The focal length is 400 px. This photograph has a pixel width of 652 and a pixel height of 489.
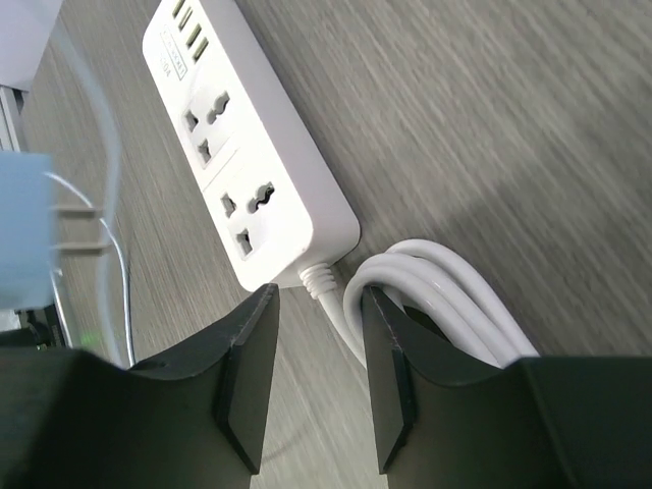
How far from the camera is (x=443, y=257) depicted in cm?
13.6

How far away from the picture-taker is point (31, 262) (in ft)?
0.32

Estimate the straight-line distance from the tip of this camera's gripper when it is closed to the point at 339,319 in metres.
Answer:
0.01

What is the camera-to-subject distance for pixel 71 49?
33.3 centimetres

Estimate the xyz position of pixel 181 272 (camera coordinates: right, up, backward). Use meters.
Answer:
(-0.090, -0.018, -0.247)

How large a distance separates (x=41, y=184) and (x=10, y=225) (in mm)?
14

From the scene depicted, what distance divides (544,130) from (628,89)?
0.02 metres

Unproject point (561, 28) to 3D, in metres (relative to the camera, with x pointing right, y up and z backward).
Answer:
(0.071, 0.065, -0.119)

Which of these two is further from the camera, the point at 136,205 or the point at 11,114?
the point at 11,114

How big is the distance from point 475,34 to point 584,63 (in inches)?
1.42

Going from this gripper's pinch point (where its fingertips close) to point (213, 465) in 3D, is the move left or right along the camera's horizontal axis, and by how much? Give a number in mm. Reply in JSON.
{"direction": "left", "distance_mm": 18}

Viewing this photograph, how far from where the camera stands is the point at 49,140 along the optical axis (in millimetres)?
373

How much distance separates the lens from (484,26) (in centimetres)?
13.2

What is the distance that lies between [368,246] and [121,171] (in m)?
0.21

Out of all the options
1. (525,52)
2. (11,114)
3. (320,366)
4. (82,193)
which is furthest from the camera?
(11,114)

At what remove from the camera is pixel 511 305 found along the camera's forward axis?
0.13 m

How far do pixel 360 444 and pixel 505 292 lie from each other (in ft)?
0.30

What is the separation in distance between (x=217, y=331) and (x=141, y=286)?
0.21 meters

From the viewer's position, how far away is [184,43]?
0.19 meters

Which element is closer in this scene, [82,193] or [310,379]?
[310,379]

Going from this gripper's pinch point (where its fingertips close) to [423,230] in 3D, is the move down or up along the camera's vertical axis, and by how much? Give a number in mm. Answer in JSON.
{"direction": "up", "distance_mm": 23}

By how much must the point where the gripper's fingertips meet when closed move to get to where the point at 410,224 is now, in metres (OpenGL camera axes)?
(0.034, 0.025, -0.003)

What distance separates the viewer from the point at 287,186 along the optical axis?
146 millimetres

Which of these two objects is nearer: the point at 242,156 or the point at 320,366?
the point at 242,156

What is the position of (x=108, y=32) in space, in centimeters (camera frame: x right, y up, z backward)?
(-16.3, 15.8, -29.3)

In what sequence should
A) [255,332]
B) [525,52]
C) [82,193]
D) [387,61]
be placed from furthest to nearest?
[82,193], [387,61], [525,52], [255,332]

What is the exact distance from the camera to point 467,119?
0.14 m
